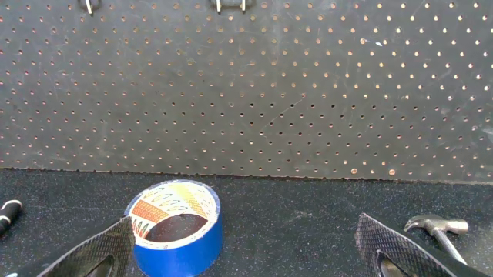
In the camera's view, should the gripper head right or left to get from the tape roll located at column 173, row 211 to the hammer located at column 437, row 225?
right
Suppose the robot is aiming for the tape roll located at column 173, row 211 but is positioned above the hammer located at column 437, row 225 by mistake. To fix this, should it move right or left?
left
